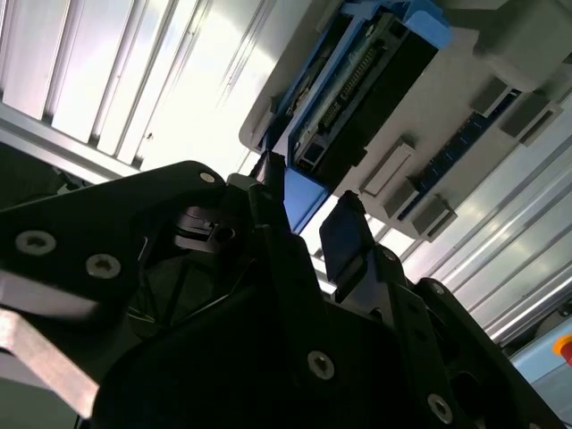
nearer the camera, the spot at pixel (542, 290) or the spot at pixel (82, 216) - The spot at pixel (82, 216)
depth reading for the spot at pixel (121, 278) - 2.6 inches
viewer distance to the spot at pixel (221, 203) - 4.2 inches
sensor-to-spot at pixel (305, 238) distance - 14.3 inches
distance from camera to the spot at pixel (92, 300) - 2.4 inches
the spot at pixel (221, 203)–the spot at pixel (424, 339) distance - 2.6 inches
